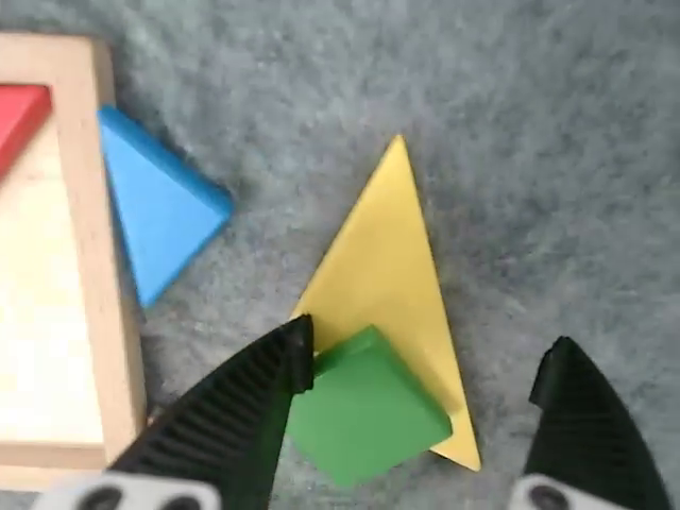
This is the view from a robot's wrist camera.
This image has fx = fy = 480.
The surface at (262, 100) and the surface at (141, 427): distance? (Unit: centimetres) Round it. 9cm.
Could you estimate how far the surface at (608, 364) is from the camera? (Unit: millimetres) 129mm.
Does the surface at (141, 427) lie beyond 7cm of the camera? Yep.
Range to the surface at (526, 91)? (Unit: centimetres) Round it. 11cm.
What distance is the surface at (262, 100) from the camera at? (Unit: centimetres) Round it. 11cm.
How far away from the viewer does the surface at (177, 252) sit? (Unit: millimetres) 111mm.
